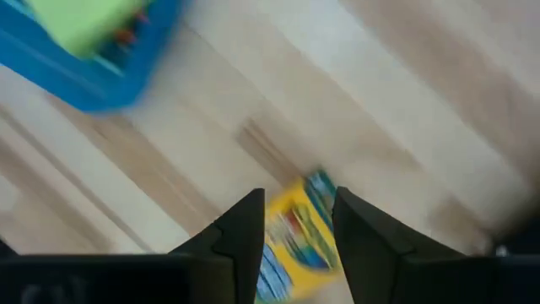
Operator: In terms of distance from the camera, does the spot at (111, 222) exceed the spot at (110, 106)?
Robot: Yes
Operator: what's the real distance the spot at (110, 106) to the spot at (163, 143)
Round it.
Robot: 5 cm
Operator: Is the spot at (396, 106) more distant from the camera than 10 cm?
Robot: Yes
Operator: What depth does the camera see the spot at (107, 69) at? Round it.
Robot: 22 cm
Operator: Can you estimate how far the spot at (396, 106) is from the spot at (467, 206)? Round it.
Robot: 9 cm
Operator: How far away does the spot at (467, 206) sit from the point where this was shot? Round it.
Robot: 21 cm
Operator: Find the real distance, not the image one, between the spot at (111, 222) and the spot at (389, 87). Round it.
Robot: 26 cm
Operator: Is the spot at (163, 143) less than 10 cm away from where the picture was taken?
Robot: No
